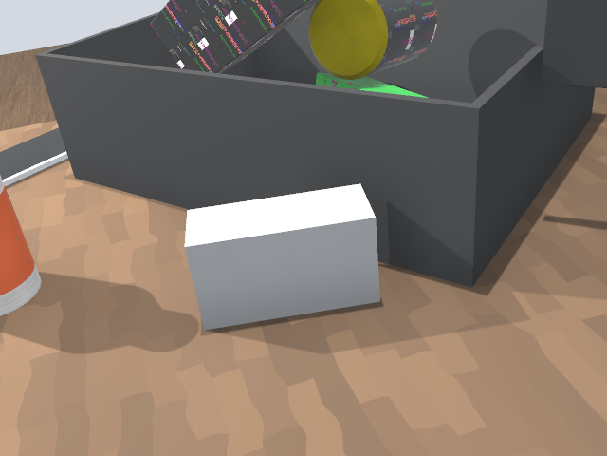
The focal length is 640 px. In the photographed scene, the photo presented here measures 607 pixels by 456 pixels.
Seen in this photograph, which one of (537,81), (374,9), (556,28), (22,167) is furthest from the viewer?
(22,167)

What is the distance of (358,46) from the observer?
51.3 cm

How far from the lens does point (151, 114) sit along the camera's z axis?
0.503m

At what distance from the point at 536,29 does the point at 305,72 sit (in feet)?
0.905

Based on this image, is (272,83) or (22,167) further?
(22,167)

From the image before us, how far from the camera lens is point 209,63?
0.548m

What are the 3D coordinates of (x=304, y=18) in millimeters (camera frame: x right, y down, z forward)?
(2, -240, 729)

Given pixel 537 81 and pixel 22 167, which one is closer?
pixel 537 81

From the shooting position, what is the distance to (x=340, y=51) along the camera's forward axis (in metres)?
0.524

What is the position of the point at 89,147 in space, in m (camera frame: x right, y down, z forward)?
(-0.194, -0.073, 0.575)

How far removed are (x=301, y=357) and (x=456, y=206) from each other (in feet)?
0.423

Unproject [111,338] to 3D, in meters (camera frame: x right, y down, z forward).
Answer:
(-0.121, 0.069, 0.399)

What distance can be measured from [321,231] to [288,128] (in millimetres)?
92

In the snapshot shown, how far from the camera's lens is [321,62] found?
0.537 metres

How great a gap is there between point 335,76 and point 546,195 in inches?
7.77

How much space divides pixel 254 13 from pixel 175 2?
9.4 cm

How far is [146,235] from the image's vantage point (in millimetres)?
506

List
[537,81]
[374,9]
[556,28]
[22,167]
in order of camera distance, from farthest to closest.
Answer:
[22,167] → [374,9] → [537,81] → [556,28]

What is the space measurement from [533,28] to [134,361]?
1.522 ft

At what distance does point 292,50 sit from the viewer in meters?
0.761

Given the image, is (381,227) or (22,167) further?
(22,167)

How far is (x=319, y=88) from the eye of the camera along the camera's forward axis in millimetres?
399

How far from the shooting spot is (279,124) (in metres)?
0.431
